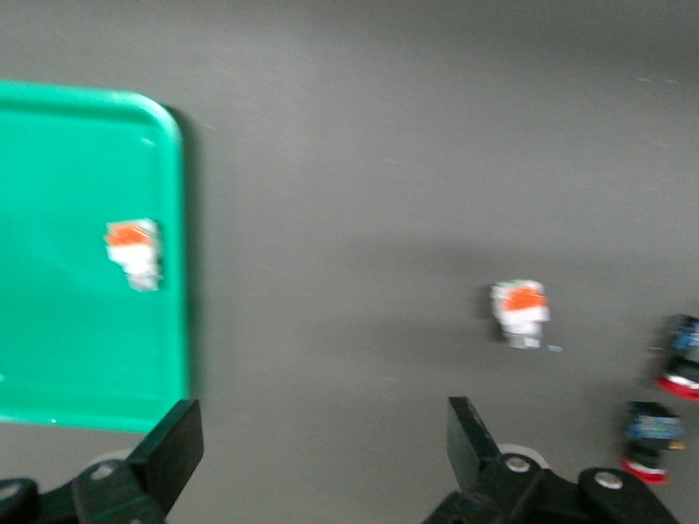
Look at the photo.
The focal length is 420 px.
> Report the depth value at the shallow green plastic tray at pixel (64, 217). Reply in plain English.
About 41.2 cm.
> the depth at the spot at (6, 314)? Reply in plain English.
About 43.9 cm.
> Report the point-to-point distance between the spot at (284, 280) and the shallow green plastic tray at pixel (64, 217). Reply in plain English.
roughly 22.3 cm
